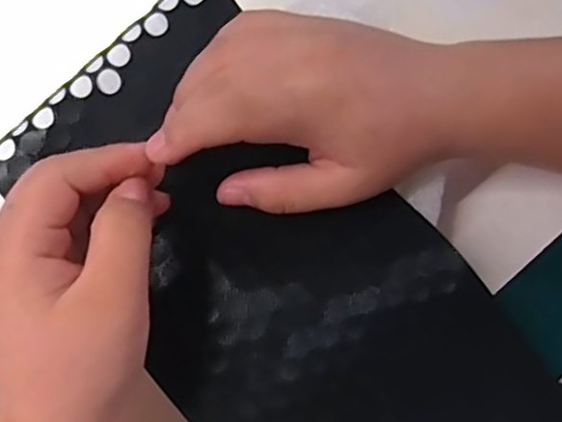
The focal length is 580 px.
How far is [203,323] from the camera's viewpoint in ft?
0.793

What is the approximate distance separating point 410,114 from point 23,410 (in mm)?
177

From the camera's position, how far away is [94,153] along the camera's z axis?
208 millimetres

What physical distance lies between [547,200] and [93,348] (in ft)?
0.792

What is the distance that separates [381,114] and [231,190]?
68 millimetres

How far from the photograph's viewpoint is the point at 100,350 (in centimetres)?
18.9

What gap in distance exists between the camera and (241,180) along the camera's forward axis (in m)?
0.244

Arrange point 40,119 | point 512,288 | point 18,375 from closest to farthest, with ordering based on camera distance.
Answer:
1. point 18,375
2. point 40,119
3. point 512,288

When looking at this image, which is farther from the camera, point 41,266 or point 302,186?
point 302,186

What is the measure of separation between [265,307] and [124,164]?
0.273 ft

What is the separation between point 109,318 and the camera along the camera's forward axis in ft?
0.630

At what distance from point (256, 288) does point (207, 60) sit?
0.095m

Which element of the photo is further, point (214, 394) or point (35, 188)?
point (214, 394)

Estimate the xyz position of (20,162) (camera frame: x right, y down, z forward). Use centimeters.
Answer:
(-11.4, -2.1, 25.0)

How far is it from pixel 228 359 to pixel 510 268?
0.153 metres

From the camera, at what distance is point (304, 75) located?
219mm

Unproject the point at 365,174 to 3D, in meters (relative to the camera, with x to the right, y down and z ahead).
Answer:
(0.034, -0.014, 0.234)

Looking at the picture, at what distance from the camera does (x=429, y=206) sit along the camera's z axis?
26.7 cm

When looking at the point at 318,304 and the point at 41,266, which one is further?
the point at 318,304

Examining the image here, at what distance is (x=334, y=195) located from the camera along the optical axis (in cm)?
24.0

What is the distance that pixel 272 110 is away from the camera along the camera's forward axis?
0.689 ft

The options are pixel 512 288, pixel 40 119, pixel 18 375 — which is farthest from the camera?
pixel 512 288

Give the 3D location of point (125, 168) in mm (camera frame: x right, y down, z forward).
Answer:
(-58, -15, 214)
